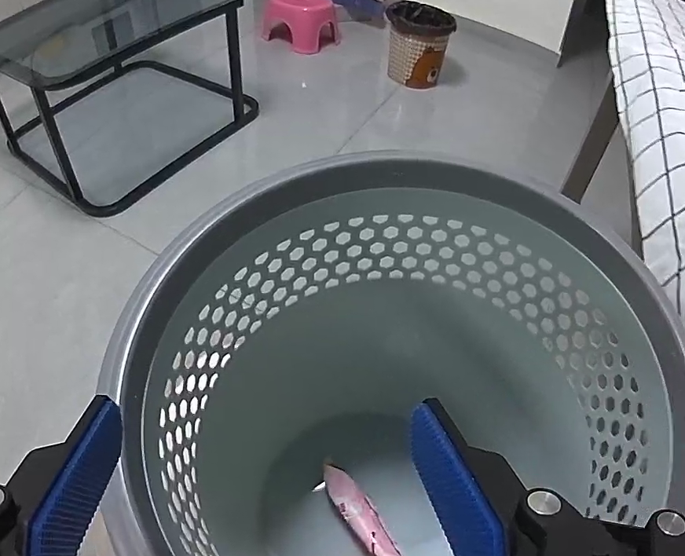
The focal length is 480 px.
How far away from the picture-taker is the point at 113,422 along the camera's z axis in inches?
3.98

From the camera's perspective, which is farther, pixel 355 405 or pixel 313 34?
pixel 313 34

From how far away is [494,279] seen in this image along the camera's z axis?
0.942 feet

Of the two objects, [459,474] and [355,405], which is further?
[355,405]

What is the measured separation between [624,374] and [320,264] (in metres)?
0.18

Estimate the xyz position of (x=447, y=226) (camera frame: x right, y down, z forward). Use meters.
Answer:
(0.061, -0.029, 0.275)

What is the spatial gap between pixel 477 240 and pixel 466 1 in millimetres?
2275

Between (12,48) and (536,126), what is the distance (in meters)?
1.73

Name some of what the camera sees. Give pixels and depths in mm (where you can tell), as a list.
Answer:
- pink stool (302, 16): 1688 mm
- pink wrapper (365, 523): 343 mm
- glass table (110, 28)
- brown wastebasket (420, 44): 1533 mm
- grey perforated bin (424, 256): 293 mm

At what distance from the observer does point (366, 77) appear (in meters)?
1.70

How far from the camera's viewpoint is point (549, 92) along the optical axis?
5.989ft

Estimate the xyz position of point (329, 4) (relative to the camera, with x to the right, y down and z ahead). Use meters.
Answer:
(-0.017, -1.083, 1.700)

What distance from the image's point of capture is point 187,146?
53.24 inches

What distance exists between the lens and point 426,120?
1564 mm

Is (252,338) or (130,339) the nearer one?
(130,339)

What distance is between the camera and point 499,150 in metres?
1.51

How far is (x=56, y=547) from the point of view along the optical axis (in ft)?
0.21

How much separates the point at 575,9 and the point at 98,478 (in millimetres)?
2483
